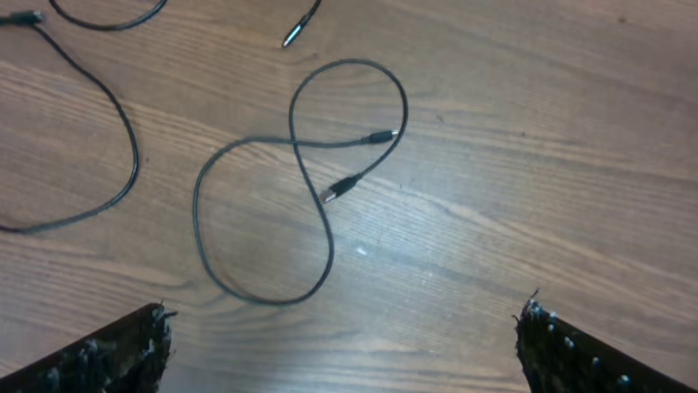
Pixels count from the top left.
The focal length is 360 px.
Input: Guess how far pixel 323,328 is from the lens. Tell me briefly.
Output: In camera coordinates, pixel 323,328 has a depth of 14.8 inches.
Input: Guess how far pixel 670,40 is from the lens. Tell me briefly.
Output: In camera coordinates, pixel 670,40 has a depth of 18.5 inches.
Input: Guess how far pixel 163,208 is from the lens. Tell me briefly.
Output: In camera coordinates, pixel 163,208 has a depth of 14.9 inches.
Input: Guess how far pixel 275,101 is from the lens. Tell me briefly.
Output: In camera coordinates, pixel 275,101 has a depth of 16.0 inches.
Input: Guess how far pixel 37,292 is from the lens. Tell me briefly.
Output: In camera coordinates, pixel 37,292 has a depth of 14.0 inches.
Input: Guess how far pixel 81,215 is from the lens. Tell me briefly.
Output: In camera coordinates, pixel 81,215 has a depth of 14.5 inches.
